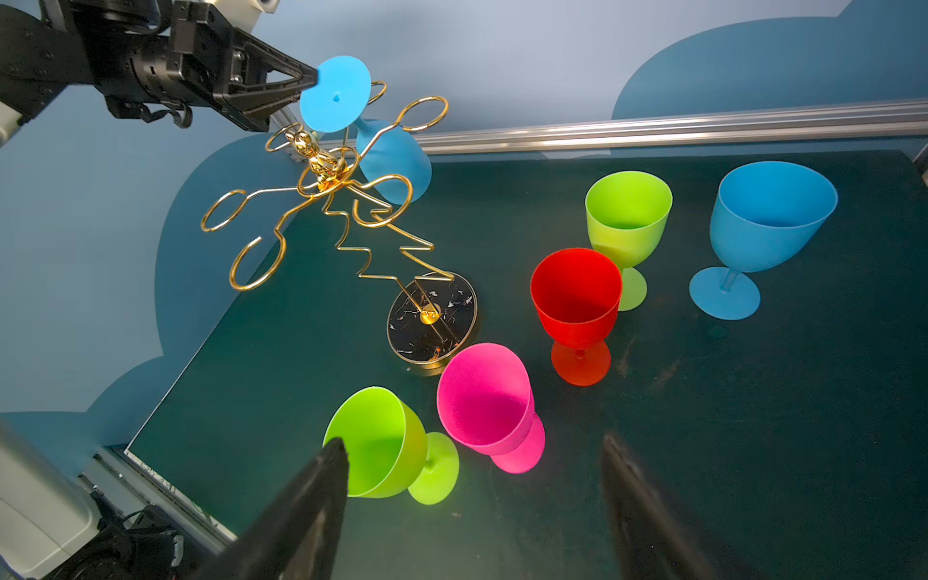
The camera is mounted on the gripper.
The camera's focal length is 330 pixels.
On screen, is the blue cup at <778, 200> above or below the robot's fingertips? In the picture, the blue cup at <778, 200> is above the robot's fingertips.
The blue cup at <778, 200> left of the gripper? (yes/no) no
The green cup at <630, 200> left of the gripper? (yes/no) no
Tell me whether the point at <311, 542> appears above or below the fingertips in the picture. The point at <311, 542> appears below the fingertips in the picture.
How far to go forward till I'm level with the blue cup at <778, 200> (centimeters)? Depth-wise, along the approach, the blue cup at <778, 200> lies in front of the fingers by 26.5cm.
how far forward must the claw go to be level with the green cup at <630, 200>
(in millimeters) Projected onto the approach axis, the distance from the fingertips to the green cup at <630, 200> comes to 317mm.
